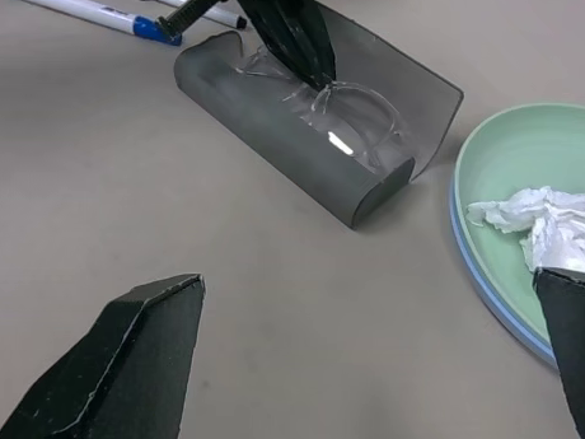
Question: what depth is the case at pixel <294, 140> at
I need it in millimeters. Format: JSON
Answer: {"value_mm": 265}

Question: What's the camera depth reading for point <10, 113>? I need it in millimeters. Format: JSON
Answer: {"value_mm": 293}

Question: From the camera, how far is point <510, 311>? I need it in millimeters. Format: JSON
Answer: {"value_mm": 230}

